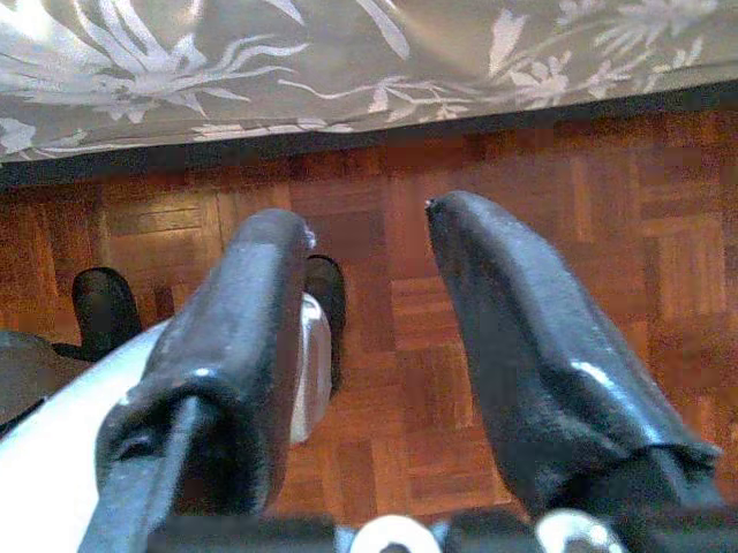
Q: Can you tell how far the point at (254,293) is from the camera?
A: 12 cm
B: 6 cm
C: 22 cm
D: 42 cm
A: B
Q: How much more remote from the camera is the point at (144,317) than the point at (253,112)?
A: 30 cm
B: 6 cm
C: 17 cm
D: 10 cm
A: A
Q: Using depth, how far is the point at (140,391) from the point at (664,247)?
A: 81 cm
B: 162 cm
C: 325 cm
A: A
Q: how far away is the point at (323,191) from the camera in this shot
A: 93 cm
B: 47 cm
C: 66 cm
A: C
